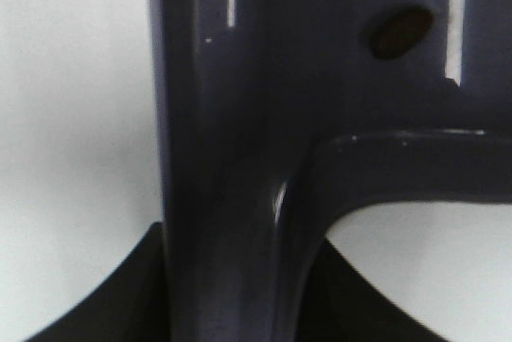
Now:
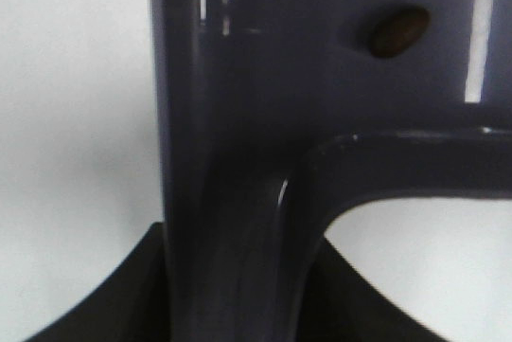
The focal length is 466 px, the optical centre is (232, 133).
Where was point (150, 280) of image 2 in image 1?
on the gripper
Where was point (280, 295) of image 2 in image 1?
moved
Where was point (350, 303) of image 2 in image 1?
on the gripper
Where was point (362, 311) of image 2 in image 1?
on the gripper
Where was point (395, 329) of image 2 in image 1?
on the gripper
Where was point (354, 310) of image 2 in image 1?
on the gripper
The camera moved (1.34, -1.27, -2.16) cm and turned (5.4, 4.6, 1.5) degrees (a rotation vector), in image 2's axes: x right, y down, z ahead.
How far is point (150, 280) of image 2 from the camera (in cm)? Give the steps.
In image 1: it moves with the camera, so can't triangulate
Depth by eye ≈ 8.8 cm
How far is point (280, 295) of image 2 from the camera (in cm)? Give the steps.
In image 1: it moved, so can't triangulate
Depth by eye ≈ 12.1 cm
